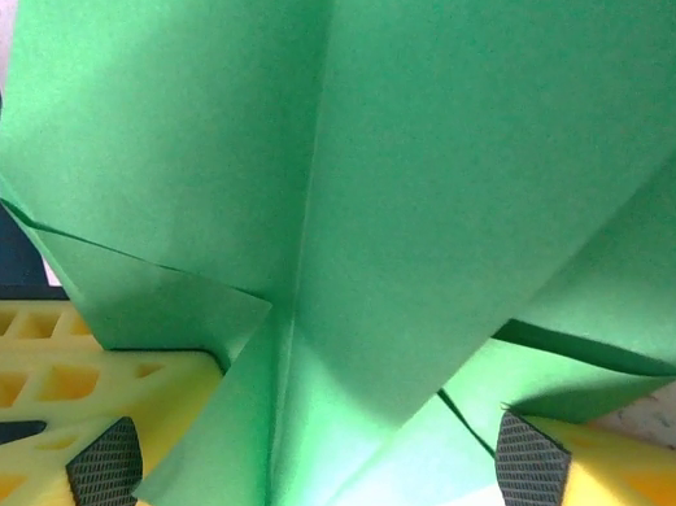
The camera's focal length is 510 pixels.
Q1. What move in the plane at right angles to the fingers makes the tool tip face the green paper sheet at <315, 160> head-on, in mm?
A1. 1 mm to the left / 48 mm up

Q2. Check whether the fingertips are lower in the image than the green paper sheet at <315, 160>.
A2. Yes

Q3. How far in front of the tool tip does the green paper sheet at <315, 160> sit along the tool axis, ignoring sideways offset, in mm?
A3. About 18 mm

